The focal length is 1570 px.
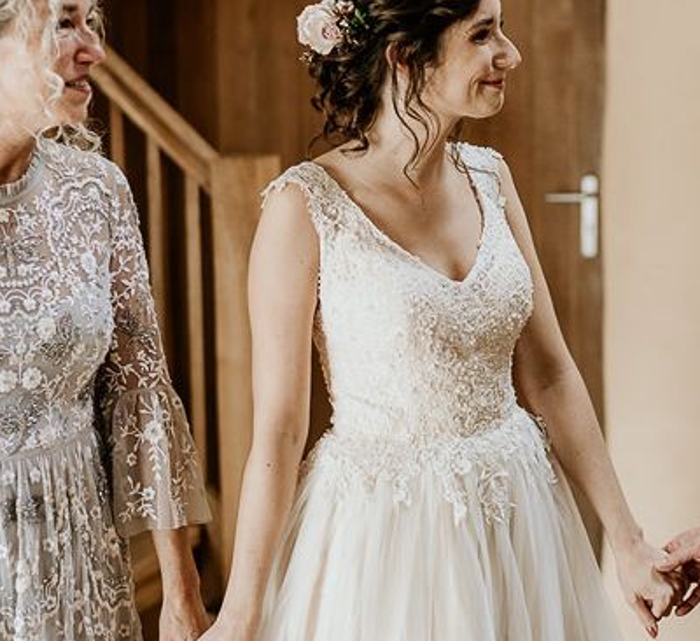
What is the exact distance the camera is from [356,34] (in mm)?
2212

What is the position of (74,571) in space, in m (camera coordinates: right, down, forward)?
(-0.36, 0.33, 2.04)

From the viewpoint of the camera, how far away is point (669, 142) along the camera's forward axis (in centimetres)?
429

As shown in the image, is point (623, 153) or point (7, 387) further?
point (623, 153)

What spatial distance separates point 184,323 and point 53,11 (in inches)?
103

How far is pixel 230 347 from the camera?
3.65 metres

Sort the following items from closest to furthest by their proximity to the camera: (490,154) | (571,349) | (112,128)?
(490,154), (112,128), (571,349)

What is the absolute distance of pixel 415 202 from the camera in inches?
89.1

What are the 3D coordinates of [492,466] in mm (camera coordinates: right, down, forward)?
(197, 202, 2193)

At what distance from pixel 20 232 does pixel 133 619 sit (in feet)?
1.85

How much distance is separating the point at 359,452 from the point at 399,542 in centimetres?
14

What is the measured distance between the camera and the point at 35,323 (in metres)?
1.96

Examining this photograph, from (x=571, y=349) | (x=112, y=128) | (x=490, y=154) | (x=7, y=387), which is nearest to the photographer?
(x=7, y=387)

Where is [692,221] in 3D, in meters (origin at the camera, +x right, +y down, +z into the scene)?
(0.92, -0.27, 4.29)

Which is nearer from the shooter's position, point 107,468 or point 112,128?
point 107,468

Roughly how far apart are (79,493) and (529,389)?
75 centimetres

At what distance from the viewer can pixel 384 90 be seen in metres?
2.23

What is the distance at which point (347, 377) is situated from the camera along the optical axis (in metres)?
2.20

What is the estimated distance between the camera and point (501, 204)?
2396mm

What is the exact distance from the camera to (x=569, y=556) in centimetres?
228

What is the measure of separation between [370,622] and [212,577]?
1.81 m

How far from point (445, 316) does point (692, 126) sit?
2287mm

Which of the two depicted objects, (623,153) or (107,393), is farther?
(623,153)
